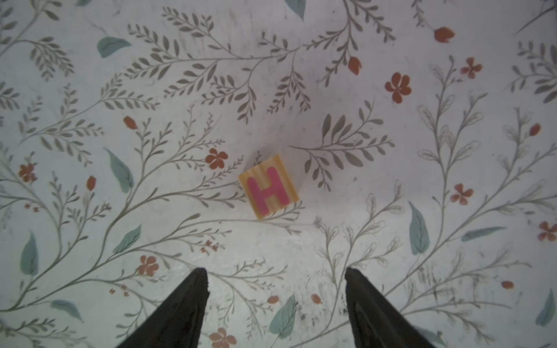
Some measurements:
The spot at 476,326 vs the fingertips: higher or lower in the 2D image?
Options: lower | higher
lower
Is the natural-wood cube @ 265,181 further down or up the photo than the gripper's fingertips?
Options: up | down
up
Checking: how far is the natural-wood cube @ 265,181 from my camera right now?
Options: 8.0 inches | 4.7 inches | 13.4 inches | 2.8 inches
4.7 inches
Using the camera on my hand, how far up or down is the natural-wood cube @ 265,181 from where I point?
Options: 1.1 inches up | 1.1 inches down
1.1 inches up
